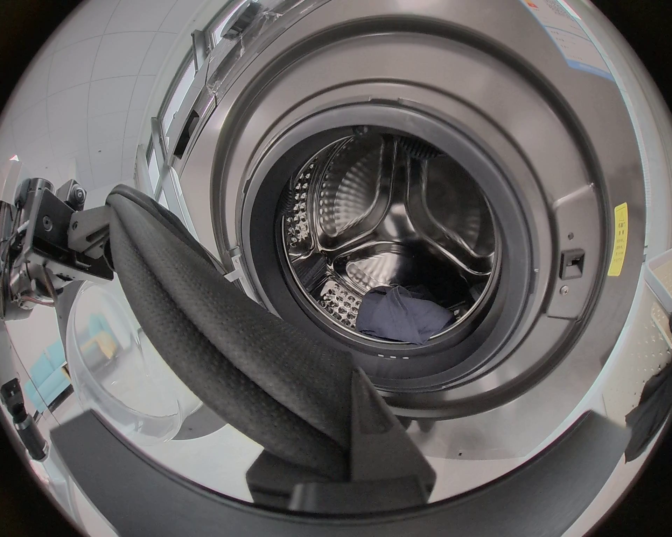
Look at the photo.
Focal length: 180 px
in the picture how much farther away the drum near 392,203 is than the point at 226,260
[centimetres] Reply in plain English.

Close to 10.3 cm.

Tell me the distance between the camera and the point at 277,214. [centimetres] Reply in plain English.

25.2 cm or so.

Any idea how far the point at 277,295 is from the drum near 392,203 (centimetres)? Reply in plain English.

~30.4 cm

